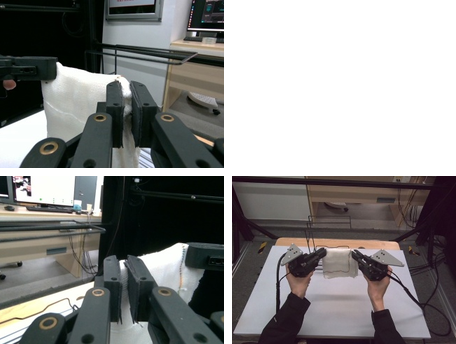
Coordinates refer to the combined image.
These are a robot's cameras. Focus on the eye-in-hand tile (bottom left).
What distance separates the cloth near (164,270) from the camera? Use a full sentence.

The cloth near (164,270) appears at a camera distance of 157 mm.

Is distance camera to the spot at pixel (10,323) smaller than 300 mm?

Nope

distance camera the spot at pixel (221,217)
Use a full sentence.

The image puts the spot at pixel (221,217) at a depth of 1002 mm.

